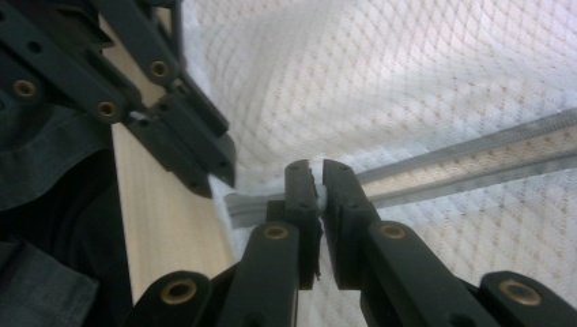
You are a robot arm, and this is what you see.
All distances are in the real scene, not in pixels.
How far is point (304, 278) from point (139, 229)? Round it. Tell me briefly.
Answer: From point (304, 278) to point (139, 229) it is 4 inches.
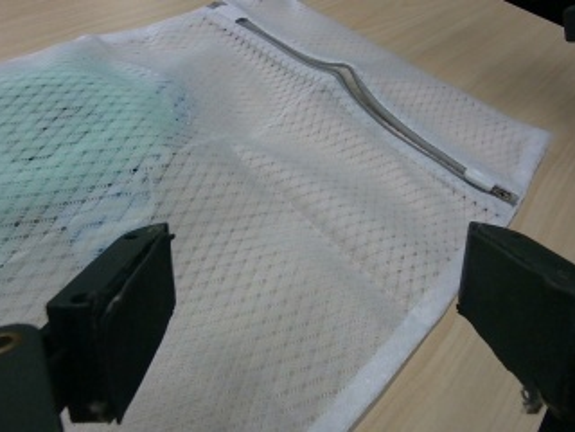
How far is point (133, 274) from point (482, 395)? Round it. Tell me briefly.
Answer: From point (133, 274) to point (482, 395) it is 6 inches.
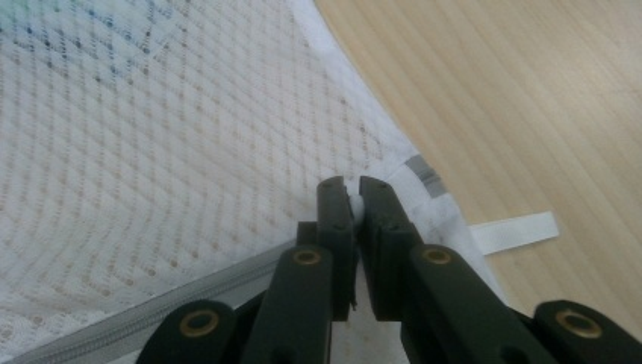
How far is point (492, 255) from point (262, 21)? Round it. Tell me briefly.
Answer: From point (492, 255) to point (262, 21) it is 5 inches.
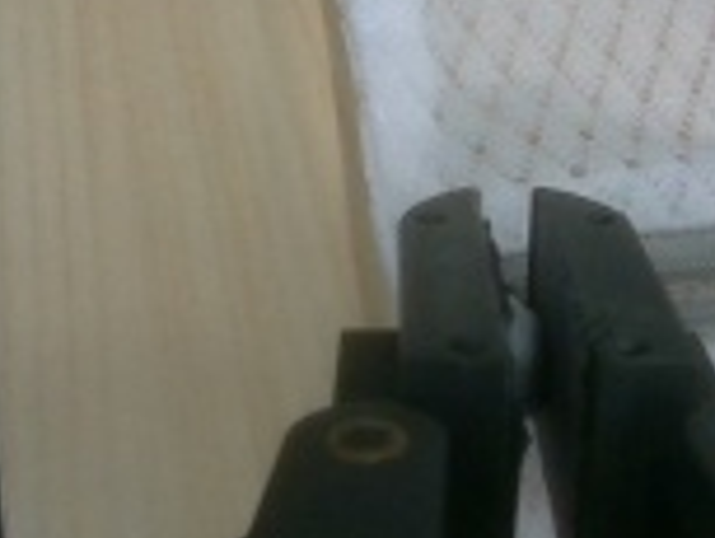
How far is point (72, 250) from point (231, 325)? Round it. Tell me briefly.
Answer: From point (72, 250) to point (231, 325) it is 1 inch.
